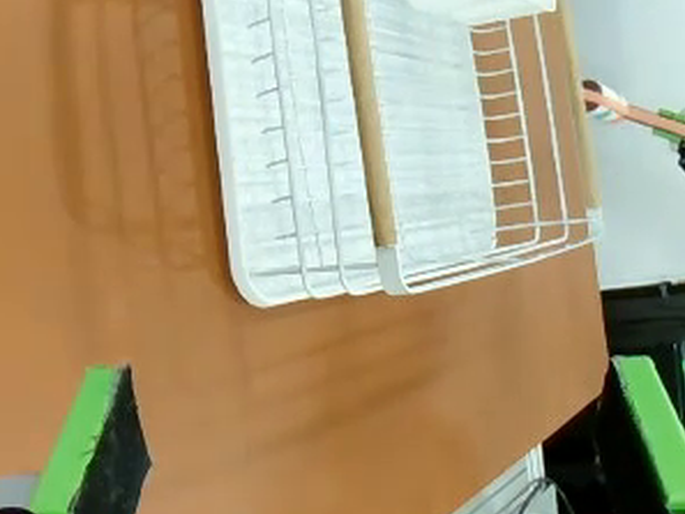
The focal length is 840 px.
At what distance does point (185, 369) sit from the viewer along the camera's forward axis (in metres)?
0.53

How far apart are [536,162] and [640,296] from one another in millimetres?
1083

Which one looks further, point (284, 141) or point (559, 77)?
point (559, 77)

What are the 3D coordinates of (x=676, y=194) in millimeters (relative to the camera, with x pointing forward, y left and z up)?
(1863, -788, 133)

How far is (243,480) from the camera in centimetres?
56.5

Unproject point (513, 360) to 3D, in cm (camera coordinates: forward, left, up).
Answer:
(94.3, -19.4, -12.1)

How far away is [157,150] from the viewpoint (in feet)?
1.73

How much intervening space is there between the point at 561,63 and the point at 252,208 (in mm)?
783

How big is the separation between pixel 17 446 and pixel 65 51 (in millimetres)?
229

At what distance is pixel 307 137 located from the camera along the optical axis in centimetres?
66.0

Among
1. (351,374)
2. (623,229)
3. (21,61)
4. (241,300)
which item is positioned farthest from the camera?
(623,229)

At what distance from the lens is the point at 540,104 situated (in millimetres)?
1122

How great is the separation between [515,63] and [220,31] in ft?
1.70

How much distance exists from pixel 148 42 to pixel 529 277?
0.63 meters

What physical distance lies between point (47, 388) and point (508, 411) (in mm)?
606

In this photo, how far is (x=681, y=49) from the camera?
1.90 m

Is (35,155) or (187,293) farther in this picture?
(187,293)

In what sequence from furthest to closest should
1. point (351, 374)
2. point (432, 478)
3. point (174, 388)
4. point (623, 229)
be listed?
point (623, 229) > point (432, 478) > point (351, 374) > point (174, 388)

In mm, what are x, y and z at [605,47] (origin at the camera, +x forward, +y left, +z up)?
(2001, -669, 522)

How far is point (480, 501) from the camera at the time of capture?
1046 mm

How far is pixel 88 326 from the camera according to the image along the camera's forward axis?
47.1 cm

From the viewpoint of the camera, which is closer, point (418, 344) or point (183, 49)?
point (183, 49)

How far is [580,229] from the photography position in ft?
3.92
